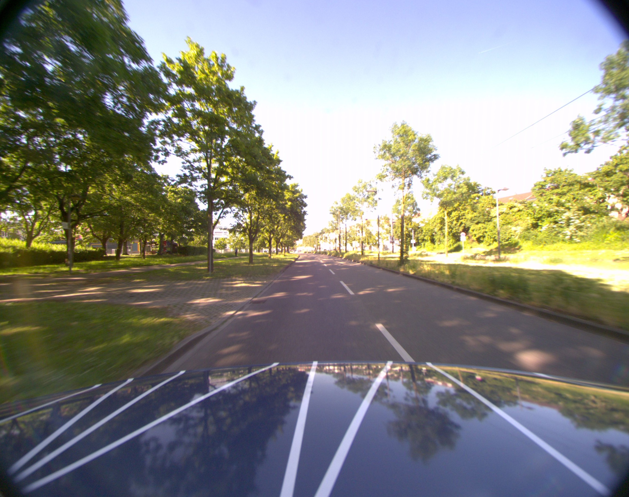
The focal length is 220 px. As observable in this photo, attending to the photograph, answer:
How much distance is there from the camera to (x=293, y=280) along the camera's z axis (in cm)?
1192

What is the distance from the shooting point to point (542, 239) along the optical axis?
84.1 ft

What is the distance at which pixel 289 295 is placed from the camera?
324 inches

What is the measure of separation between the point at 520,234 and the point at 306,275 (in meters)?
32.2

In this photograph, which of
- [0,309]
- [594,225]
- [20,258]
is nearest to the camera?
[0,309]

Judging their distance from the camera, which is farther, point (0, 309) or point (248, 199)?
point (248, 199)

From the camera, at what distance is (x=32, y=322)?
15.3ft

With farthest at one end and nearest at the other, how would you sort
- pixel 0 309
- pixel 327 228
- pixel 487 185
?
pixel 327 228 → pixel 487 185 → pixel 0 309

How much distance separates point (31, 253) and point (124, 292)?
21.6 m

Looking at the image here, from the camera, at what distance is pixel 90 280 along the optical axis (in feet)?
35.2

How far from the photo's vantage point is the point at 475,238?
3572cm

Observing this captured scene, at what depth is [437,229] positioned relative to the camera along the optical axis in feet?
166

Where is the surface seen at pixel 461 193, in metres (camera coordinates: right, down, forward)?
(14.44, -5.75, 21.94)

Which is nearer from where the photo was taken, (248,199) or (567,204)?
(248,199)

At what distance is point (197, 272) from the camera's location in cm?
1449

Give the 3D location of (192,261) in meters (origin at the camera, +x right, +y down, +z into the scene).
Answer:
(-13.99, 1.17, 24.98)

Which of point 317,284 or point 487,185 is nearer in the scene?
point 317,284

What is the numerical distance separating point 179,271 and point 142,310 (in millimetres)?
9170

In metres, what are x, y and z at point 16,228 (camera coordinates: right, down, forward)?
(-26.93, -1.98, 19.90)

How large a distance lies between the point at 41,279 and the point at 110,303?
8.01 metres

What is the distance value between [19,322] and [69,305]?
2.34 metres

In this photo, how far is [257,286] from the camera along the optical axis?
33.6 feet

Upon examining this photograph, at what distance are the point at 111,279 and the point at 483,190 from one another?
51757mm
